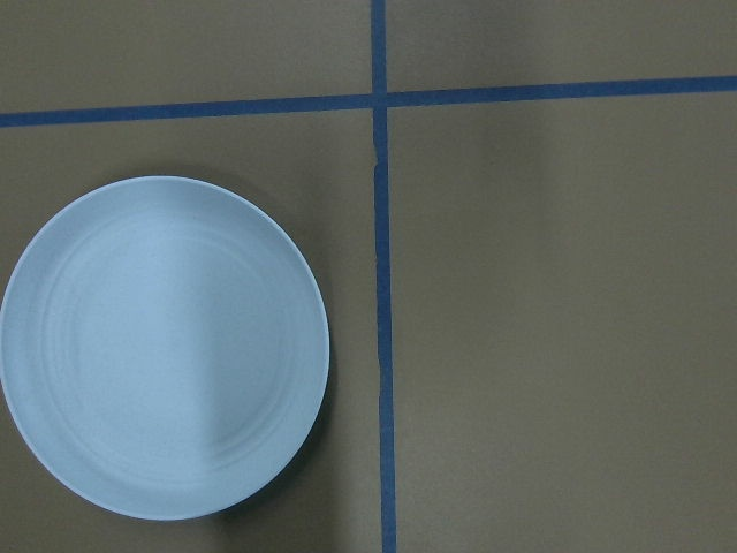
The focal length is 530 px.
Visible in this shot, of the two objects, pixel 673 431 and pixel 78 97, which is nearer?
pixel 673 431

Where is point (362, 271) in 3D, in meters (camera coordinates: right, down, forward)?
(-0.005, -0.002, 0.373)

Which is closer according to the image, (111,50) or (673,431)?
(673,431)

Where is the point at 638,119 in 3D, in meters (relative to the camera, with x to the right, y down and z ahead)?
(0.181, -0.105, 0.359)

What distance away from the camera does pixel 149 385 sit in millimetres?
380

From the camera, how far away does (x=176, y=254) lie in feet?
1.238

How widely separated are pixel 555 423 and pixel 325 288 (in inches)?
7.21

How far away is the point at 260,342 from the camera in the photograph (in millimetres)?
374

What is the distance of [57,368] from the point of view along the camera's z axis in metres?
0.377

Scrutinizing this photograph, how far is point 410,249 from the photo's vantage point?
370mm

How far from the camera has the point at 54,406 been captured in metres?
0.375

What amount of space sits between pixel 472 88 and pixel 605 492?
290 mm

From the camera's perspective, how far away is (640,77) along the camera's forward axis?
14.13 inches

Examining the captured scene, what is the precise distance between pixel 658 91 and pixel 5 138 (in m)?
0.464

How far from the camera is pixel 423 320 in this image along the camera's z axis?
370 millimetres

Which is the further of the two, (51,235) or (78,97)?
(78,97)

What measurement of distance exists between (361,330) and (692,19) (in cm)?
30.8

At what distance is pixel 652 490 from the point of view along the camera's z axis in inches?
14.14

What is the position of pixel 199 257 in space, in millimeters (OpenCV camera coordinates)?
(-120, -12, 377)

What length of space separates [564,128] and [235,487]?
0.331m

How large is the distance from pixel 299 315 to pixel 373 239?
0.240ft
